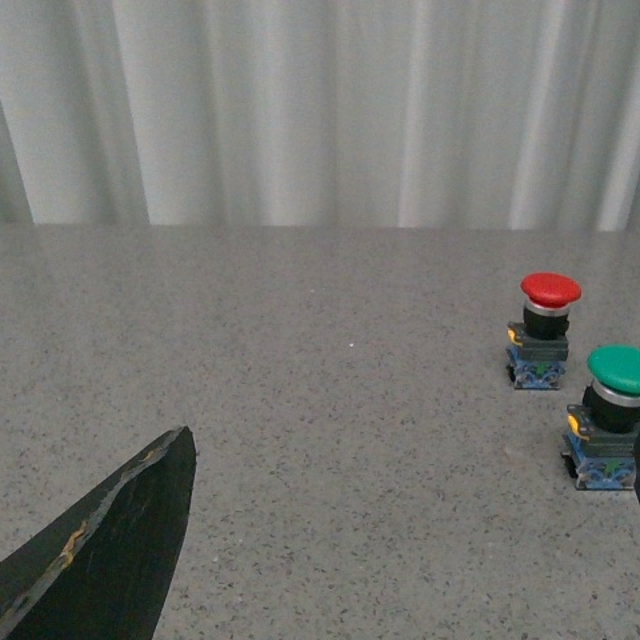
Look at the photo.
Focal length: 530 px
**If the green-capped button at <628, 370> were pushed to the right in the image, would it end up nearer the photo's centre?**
No

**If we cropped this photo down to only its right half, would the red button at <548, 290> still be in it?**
Yes

